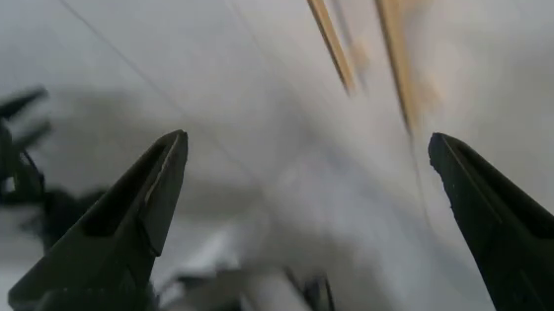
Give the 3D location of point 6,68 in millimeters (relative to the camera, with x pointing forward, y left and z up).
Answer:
(545, 448, 144)

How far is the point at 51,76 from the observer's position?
57.9 centimetres

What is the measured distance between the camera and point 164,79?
670 millimetres

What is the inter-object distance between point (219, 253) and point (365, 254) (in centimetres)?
45.3

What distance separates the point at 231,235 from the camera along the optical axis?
102.2 cm

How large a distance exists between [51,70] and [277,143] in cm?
54.4

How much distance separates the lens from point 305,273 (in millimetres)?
855

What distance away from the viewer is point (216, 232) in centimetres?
103.5

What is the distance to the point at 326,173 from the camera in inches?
37.85

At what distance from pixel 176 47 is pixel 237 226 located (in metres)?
0.583

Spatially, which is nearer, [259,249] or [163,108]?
[163,108]

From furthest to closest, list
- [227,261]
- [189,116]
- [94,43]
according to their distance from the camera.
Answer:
[227,261] → [189,116] → [94,43]

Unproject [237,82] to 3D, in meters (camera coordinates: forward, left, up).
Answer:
(0.750, 0.090, 0.170)

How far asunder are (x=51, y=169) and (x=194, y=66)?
1.187 ft

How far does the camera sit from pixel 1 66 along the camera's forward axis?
541 mm

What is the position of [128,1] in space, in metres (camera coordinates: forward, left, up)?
(0.560, 0.256, 0.267)

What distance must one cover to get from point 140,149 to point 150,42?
25.0 centimetres

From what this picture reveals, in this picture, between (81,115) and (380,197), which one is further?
(380,197)

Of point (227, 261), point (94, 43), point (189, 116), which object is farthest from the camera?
point (227, 261)

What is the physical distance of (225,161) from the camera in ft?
2.873

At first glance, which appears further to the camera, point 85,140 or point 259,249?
point 259,249

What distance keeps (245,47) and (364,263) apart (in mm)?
583

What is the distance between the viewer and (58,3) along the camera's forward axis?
52.1 cm
